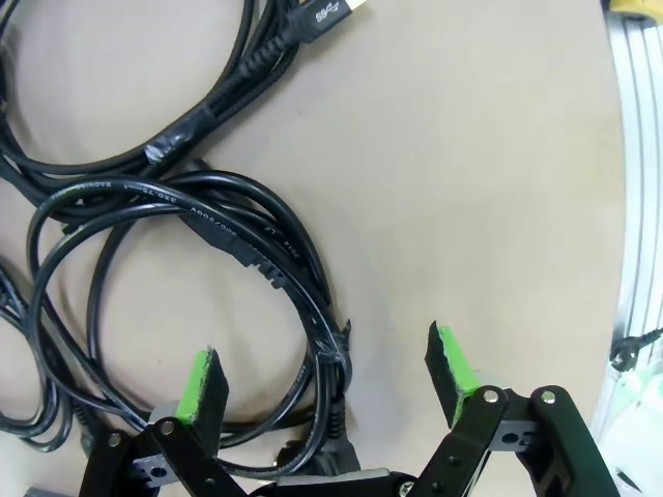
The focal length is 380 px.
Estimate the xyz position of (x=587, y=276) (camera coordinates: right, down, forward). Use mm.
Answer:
(133, 12, 165)

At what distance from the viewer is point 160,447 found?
8.6 cm

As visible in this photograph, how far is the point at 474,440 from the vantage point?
79mm

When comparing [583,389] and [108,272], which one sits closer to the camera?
[108,272]

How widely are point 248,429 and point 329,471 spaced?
4.9 centimetres

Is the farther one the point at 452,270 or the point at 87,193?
the point at 452,270

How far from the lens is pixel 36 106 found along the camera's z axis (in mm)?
134

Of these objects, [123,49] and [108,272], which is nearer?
[123,49]

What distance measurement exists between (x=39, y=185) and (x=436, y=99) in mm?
174

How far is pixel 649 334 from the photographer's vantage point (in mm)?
314

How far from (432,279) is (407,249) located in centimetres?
1.9

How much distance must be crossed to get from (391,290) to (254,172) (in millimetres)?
78

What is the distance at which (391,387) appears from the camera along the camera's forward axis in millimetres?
180

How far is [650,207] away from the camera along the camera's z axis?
299 millimetres

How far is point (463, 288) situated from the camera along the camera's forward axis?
0.17 metres

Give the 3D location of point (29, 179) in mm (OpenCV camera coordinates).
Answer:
(-134, -33, 125)

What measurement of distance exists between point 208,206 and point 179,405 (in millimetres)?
69

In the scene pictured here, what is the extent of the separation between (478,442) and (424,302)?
3.61 inches

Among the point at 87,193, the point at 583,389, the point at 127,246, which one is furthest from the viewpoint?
the point at 583,389

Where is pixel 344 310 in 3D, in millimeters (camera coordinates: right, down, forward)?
(5, 25, 167)

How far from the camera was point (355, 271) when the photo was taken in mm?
162

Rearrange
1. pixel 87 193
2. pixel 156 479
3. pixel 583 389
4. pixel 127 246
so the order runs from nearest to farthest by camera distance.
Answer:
pixel 156 479 < pixel 87 193 < pixel 127 246 < pixel 583 389

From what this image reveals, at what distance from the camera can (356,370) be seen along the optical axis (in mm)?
176
